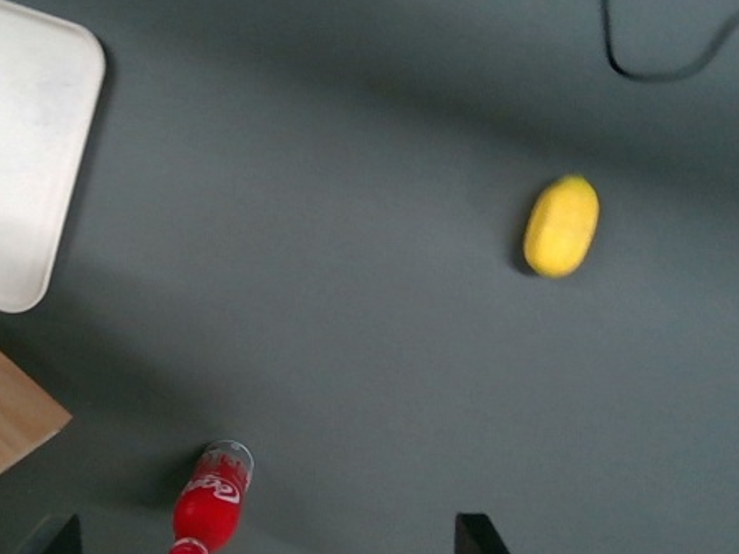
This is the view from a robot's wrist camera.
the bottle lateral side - Left
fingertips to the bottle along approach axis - 33.7 cm
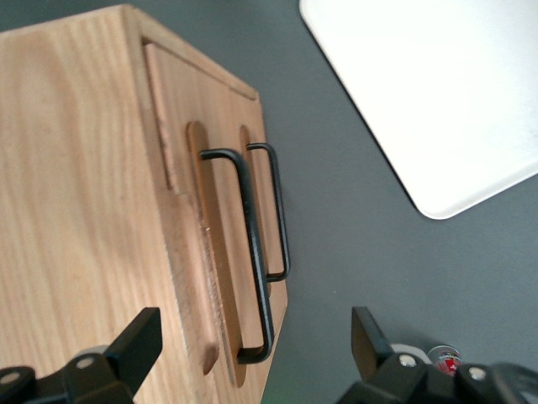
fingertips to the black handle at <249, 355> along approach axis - 9.0 cm
